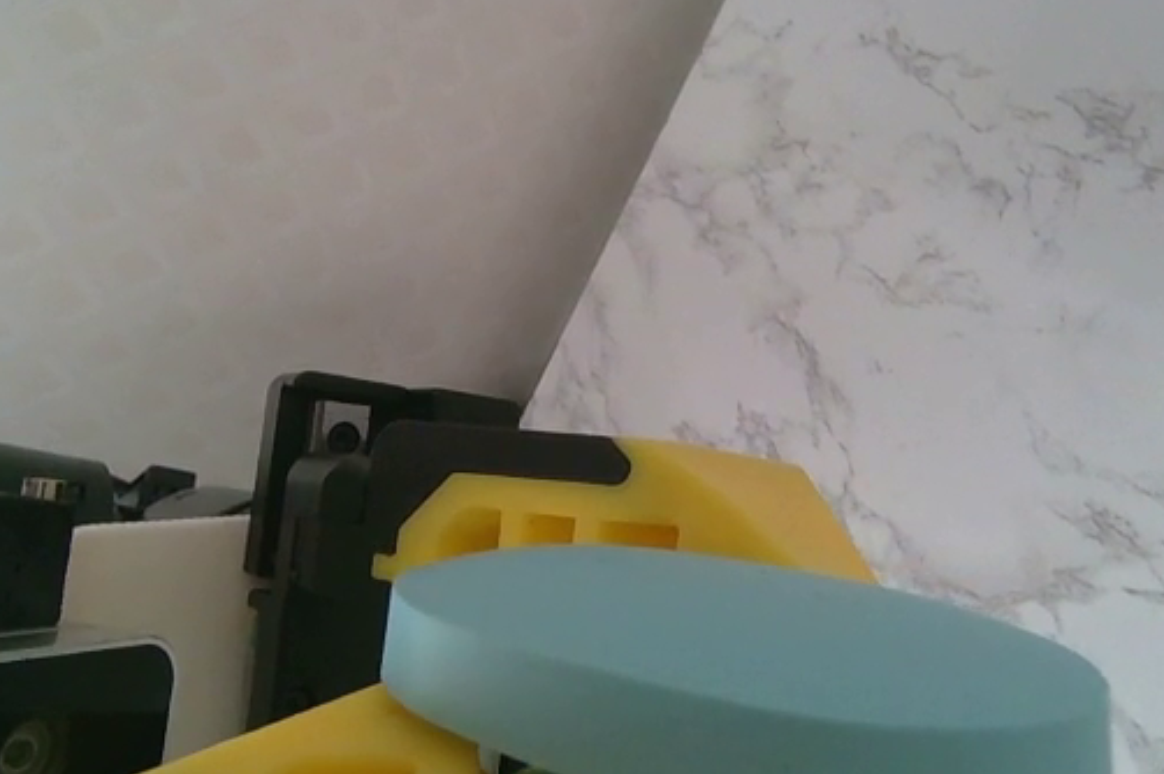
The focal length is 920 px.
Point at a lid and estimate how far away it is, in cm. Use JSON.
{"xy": [740, 691], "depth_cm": 5.7}
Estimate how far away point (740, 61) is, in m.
0.623
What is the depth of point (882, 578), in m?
0.445
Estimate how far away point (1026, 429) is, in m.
0.404
